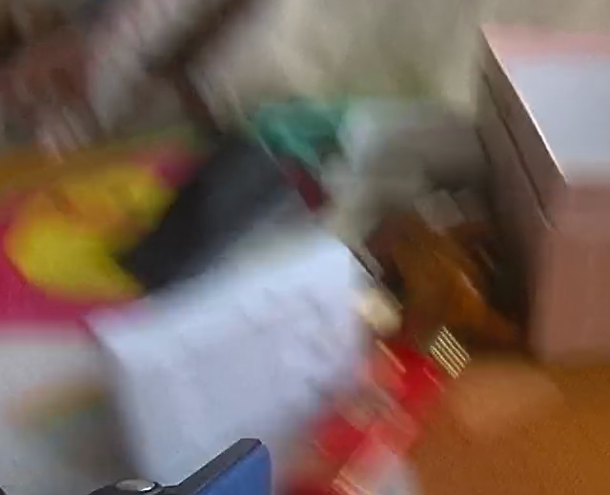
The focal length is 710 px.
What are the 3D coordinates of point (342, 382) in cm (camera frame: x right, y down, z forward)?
(1.1, 4.1, 21.8)

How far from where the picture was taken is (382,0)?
1.432ft

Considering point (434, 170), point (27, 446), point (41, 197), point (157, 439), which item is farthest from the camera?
point (41, 197)

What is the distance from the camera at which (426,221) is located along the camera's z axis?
275mm

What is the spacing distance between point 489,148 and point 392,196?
0.052 meters

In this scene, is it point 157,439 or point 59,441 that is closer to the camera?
point 157,439

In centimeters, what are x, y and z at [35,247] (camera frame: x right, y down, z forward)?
(-12.6, -0.1, 31.5)

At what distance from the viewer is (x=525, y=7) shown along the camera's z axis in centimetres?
43.6

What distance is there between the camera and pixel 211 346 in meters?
0.179

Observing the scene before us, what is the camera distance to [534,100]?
1.230 ft

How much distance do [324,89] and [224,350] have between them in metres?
0.307

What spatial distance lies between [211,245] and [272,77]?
0.673 ft

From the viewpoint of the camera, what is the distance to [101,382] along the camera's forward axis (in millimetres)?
228

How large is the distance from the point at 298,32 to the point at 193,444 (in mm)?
310

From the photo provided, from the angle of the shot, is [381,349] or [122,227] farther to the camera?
[122,227]

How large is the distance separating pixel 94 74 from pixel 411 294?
13.78 inches

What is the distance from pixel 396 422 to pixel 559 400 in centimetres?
5.4

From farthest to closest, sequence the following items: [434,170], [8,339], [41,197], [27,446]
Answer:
[41,197] > [434,170] > [8,339] > [27,446]

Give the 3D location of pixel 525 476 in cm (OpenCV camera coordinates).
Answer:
(5.9, 6.3, 18.1)

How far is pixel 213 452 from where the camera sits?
195 mm

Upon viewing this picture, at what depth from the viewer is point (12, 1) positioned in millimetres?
850

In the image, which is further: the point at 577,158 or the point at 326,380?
the point at 577,158

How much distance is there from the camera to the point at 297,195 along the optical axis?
11.17 inches
